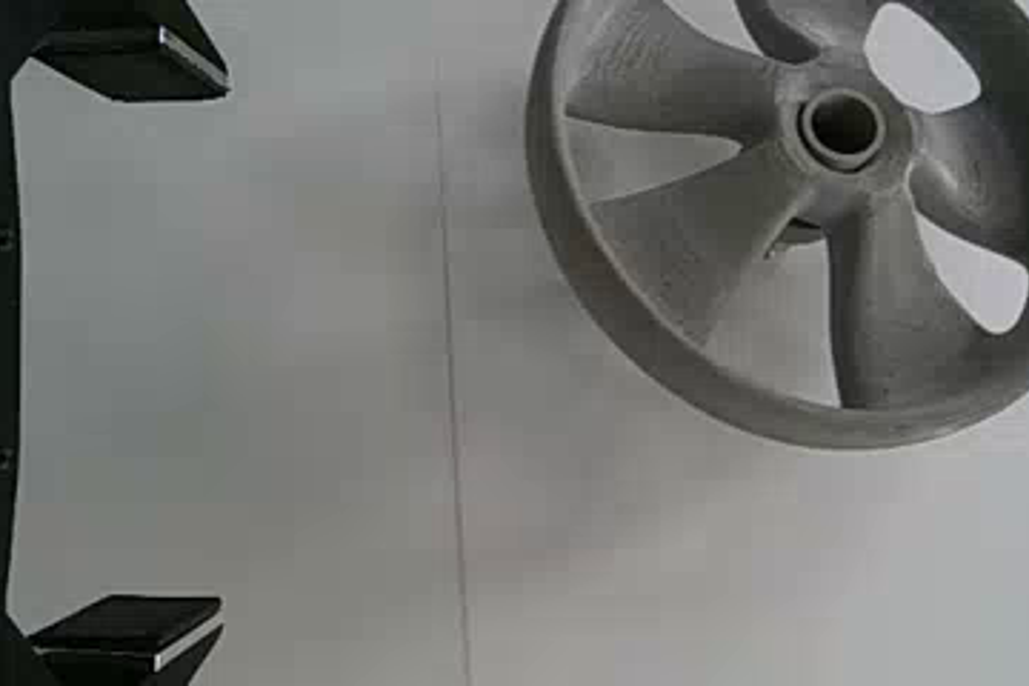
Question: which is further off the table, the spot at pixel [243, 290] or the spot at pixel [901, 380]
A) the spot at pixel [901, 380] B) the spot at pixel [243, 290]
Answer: A)

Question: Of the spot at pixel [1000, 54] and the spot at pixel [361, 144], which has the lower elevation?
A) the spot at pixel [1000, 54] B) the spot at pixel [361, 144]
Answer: B)

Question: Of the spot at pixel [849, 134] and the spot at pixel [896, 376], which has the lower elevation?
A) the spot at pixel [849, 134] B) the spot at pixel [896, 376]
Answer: B)

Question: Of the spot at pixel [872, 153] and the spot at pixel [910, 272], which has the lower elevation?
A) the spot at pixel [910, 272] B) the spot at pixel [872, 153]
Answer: A)

